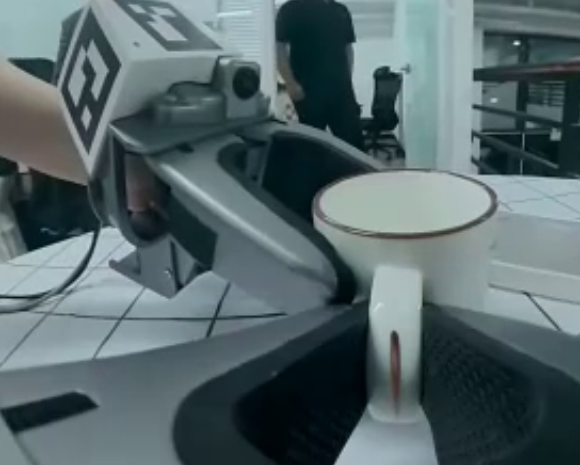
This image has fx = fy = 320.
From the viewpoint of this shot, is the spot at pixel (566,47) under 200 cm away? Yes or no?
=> no
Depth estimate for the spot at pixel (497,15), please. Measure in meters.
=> 3.207 m from the camera.
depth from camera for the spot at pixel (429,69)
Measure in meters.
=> Depth: 1.551 m.
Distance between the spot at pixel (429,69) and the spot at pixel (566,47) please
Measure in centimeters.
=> It comes to 454.1 cm.
